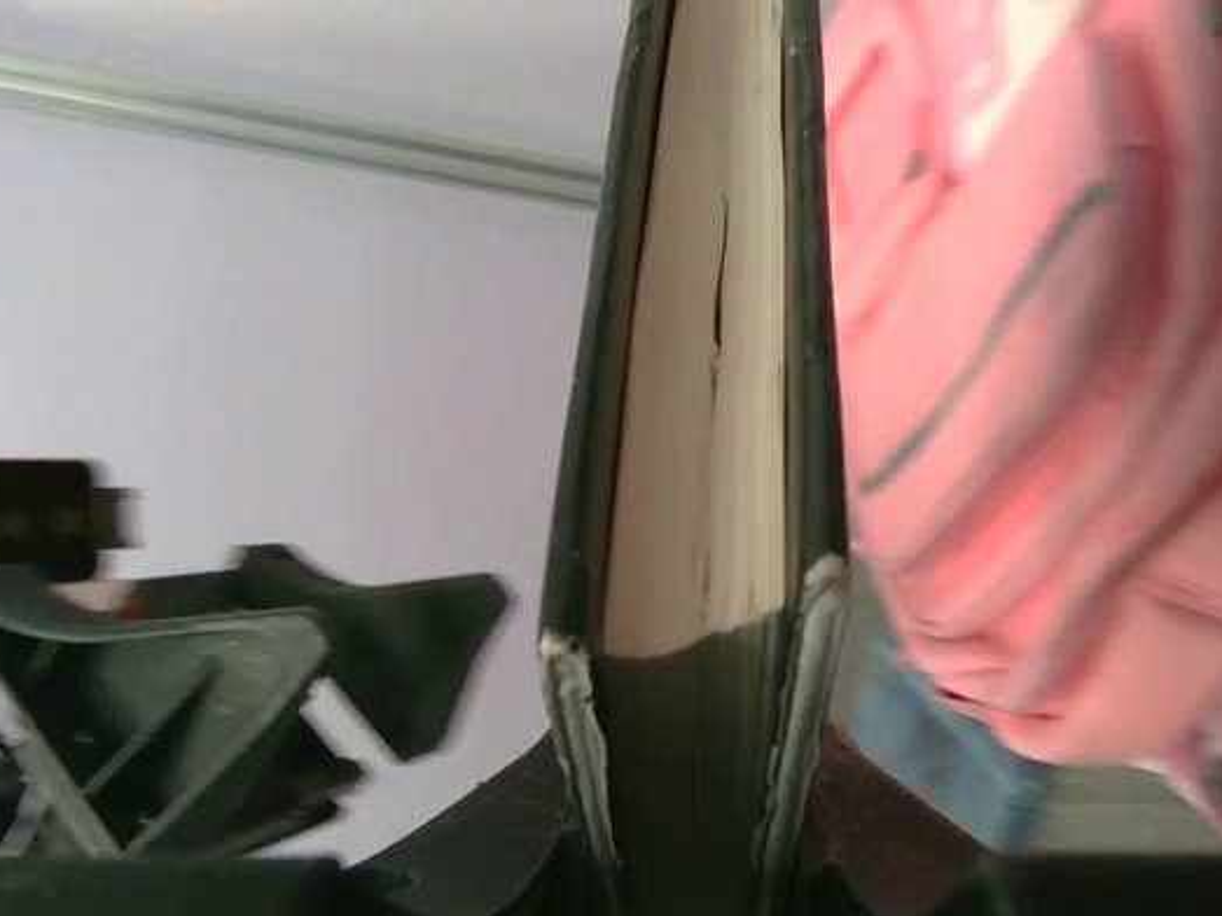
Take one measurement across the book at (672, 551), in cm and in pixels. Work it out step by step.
Real span ≈ 2.1 cm
Edges: (553, 538), (845, 571)
Span in pixels = sqrt((845 - 553)^2 + (571 - 538)^2) = 294 px
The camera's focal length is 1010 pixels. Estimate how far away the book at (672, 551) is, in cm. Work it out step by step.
Depth = focal length * real span / span in pixels = 1010 * 2.1 / 294 = 7.2 cm
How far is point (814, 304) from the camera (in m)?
0.080
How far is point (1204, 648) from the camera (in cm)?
29.7
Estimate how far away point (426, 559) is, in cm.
78.8
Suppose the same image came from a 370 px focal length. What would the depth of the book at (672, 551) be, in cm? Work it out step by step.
Depth = focal length * real span / span in pixels = 370 * 2.1 / 294 = 2.6 cm
